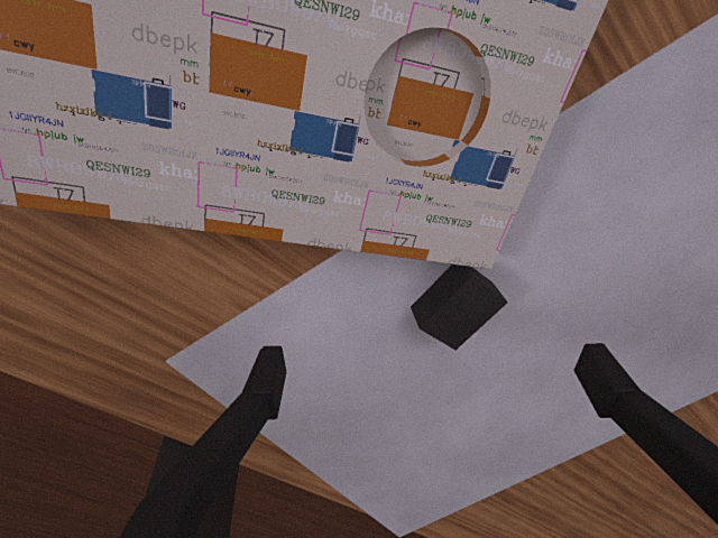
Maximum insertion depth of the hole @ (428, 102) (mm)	8
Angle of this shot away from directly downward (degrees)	32
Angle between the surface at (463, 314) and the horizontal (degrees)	0
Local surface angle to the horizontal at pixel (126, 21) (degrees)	0
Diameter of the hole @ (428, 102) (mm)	46
